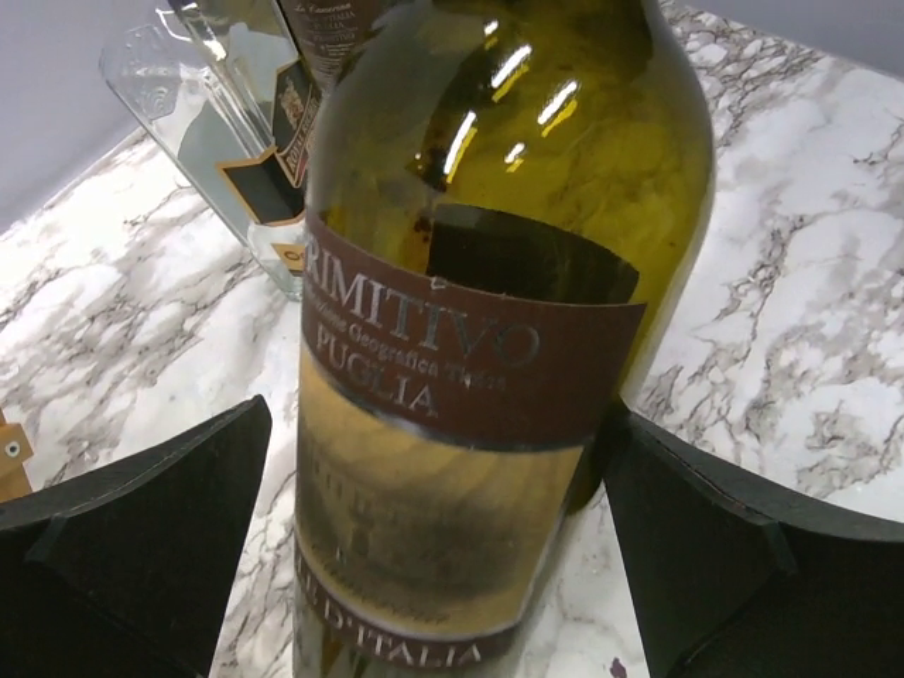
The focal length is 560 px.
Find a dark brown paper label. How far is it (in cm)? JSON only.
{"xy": [462, 366], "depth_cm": 8.7}
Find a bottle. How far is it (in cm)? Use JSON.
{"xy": [510, 180], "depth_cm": 8.1}
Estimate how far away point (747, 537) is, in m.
0.072
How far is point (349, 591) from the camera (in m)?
0.122
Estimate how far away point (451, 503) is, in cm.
10.1
